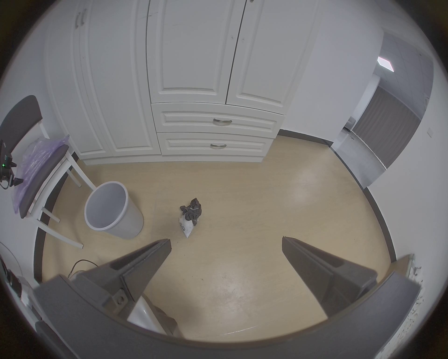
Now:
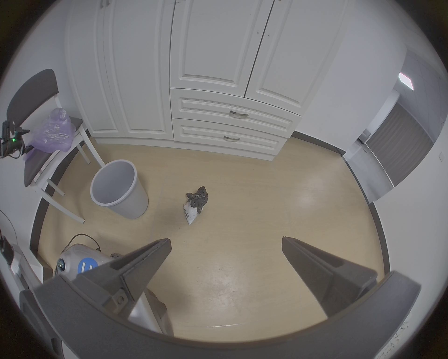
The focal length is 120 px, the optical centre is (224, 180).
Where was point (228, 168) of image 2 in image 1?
[219, 176]
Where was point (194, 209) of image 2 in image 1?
[190, 221]
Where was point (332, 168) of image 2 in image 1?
[321, 160]
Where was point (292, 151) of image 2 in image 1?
[280, 149]
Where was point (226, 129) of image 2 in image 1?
[212, 137]
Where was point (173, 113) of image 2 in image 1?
[157, 128]
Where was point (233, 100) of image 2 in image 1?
[215, 108]
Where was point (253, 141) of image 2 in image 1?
[240, 145]
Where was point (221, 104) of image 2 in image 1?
[203, 114]
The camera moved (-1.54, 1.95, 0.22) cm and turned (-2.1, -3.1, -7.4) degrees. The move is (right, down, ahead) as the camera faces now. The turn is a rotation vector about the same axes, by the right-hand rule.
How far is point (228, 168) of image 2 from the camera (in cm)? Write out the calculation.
In image 1: (219, 176)
Lens distortion: small
Corrected for the turn = (219, 176) rotated by (2.1, 3.1, 7.4) degrees = (226, 171)
Parallax in y = 171 - 168 = 3 px, too small to triangulate
Estimated depth: about 86.1 cm
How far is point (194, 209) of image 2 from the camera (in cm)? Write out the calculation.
In image 1: (190, 221)
Lens distortion: small
Corrected for the turn = (190, 221) rotated by (2.1, 3.1, 7.4) degrees = (193, 211)
Parallax in y = 211 - 209 = 2 px, too small to triangulate
Estimated depth: about 57.3 cm
